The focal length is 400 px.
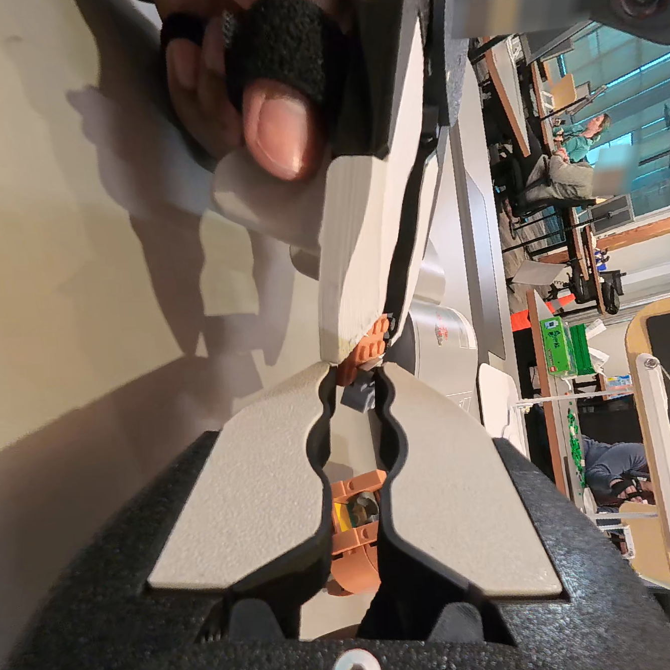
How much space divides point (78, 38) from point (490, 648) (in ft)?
0.714

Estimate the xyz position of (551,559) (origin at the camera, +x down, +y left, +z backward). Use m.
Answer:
(0.038, -0.037, -0.062)

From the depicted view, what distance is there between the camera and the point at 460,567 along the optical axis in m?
0.061

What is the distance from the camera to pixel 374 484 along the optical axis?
0.619ft

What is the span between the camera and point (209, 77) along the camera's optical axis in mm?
164

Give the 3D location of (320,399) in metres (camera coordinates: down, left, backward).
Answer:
(0.019, 0.003, -0.108)

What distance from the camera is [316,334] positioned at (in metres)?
0.233

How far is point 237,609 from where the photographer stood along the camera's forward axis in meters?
0.055

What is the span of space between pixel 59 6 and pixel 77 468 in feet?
0.522

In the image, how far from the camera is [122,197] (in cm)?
16.2

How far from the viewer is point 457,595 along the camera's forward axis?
0.058m

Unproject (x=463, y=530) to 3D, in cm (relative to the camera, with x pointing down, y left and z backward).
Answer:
(3.6, -2.3, -6.7)

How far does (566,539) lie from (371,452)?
187 mm

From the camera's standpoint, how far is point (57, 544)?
0.370 feet

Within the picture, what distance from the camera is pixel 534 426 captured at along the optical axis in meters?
1.701
